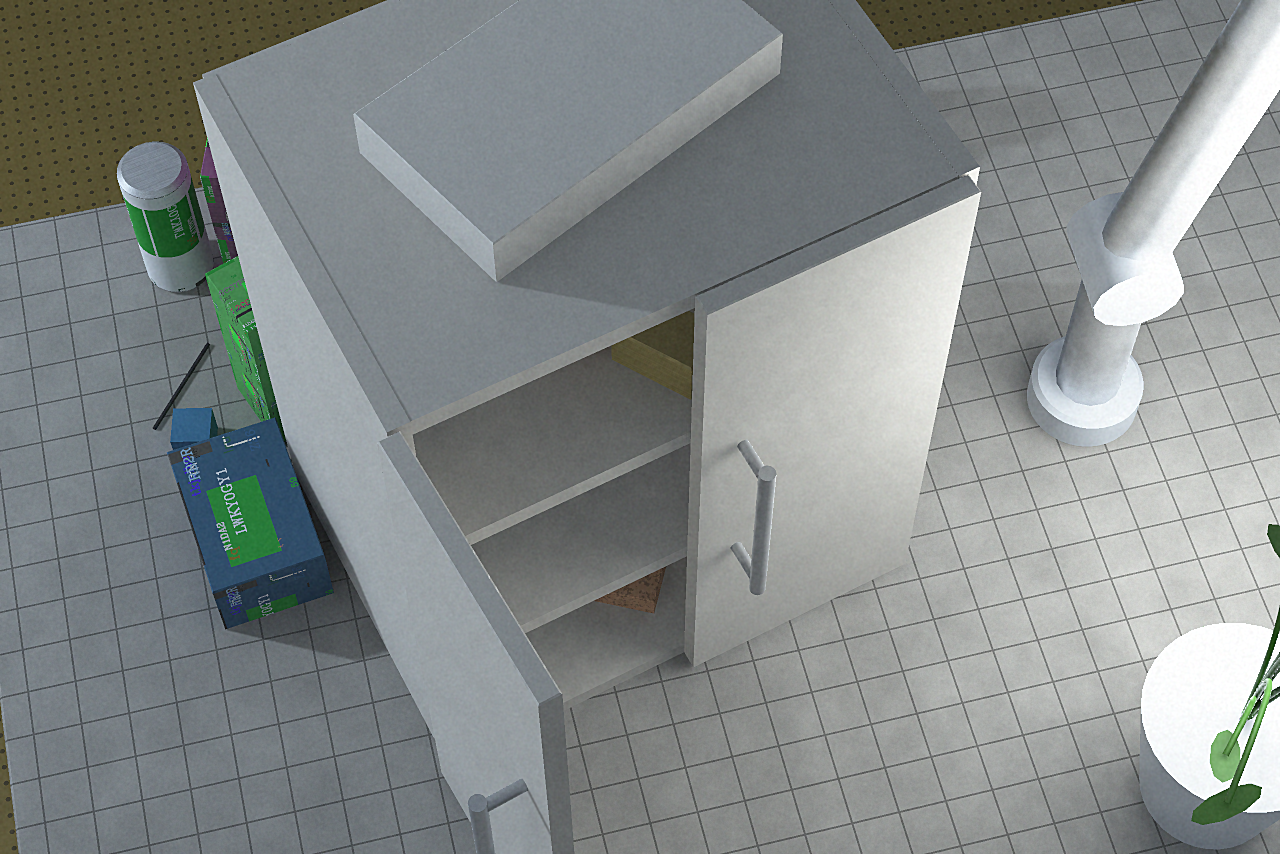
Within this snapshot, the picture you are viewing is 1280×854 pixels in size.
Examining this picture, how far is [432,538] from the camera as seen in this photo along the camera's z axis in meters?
1.26

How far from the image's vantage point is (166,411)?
183.5cm

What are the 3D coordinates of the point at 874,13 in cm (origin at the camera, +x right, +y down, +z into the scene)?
(31.5, -55.6, 321.2)

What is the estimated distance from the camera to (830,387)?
1470 millimetres

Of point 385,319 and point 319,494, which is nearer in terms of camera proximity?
point 385,319

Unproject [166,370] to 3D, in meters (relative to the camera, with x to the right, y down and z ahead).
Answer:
(-0.368, -0.044, 1.856)

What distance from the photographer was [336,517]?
1.68 meters

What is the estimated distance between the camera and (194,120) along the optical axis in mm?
3124

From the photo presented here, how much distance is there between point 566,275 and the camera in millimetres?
1335

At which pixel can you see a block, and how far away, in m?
(192,426), 1.797 m

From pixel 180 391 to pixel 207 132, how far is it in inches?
17.43

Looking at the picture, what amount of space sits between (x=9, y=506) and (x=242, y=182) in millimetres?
515

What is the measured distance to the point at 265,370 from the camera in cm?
173.4

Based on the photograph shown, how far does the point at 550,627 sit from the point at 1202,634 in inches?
18.09

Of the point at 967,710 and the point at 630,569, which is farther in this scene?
the point at 967,710

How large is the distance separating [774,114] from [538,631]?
494 millimetres

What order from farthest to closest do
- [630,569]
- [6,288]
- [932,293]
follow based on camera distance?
[6,288]
[630,569]
[932,293]

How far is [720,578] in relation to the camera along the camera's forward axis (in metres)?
1.62
